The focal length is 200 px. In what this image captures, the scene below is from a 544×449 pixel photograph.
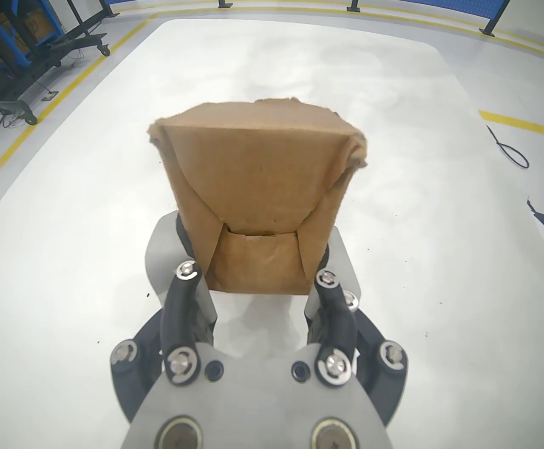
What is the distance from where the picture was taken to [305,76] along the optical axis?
309 mm

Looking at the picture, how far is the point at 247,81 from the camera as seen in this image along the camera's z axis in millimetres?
302

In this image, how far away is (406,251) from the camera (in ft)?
0.578

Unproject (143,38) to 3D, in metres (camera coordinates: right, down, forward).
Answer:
(-1.128, -1.843, 1.831)

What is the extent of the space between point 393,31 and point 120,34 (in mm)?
2756

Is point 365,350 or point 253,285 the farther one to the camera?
point 253,285

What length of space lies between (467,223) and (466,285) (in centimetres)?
6.9

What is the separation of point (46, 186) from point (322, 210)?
0.984 feet

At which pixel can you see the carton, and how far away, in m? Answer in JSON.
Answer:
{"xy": [259, 187], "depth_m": 0.072}

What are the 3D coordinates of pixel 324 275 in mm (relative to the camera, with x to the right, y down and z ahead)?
(28, 20, 88)

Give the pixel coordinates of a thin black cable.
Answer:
[510, 149]

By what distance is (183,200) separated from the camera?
7.9 cm

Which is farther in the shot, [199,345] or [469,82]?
[469,82]

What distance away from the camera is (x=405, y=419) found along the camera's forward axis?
11.9cm

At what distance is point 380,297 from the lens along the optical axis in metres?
0.158

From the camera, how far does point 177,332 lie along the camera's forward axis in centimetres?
6.6

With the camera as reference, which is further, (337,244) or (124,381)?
(337,244)

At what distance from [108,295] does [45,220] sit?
11.9 centimetres

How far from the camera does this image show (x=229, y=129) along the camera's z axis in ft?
0.198
